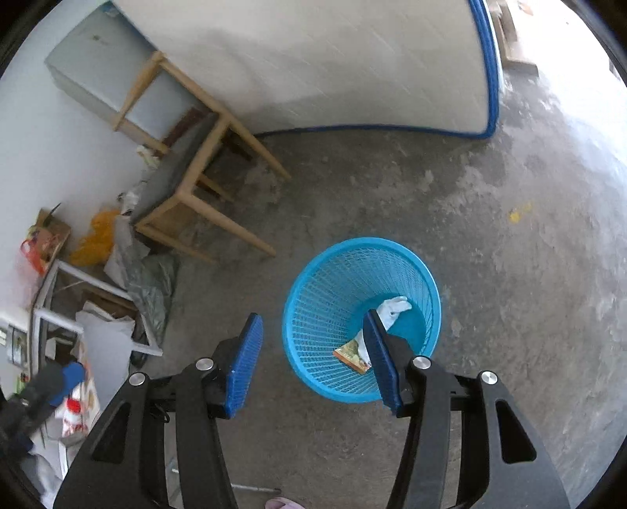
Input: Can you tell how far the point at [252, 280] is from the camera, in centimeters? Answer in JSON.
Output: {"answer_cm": 80.2}
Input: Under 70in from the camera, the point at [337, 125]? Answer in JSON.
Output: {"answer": true}
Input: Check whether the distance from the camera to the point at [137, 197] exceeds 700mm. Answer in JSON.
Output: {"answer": true}
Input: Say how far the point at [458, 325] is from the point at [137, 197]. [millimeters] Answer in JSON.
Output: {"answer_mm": 1572}
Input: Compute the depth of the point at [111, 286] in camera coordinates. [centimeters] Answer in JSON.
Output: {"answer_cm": 114.5}
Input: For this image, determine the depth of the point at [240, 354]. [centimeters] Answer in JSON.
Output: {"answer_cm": 8.4}
